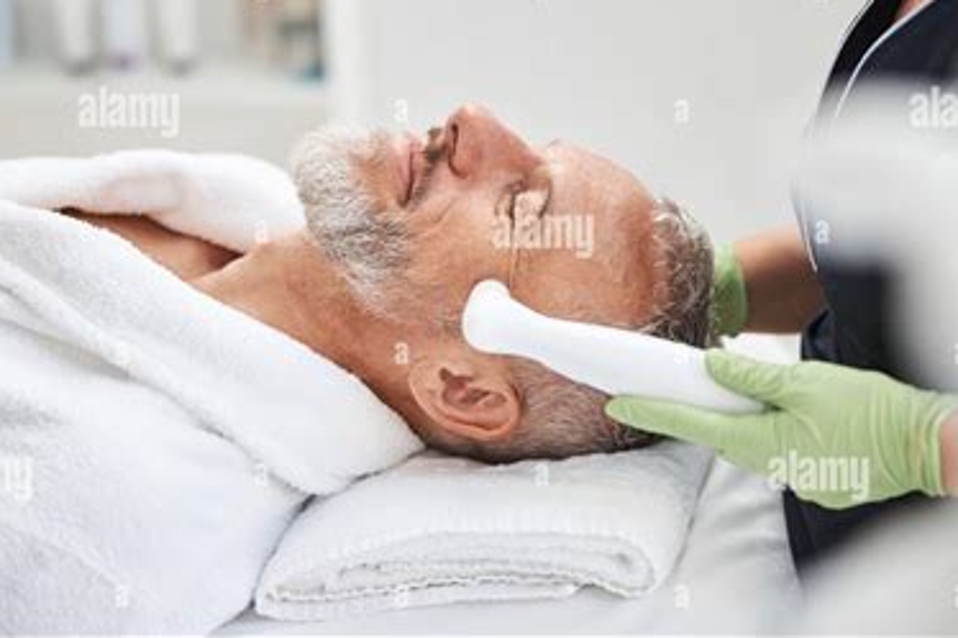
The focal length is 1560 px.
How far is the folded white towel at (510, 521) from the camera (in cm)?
105.6
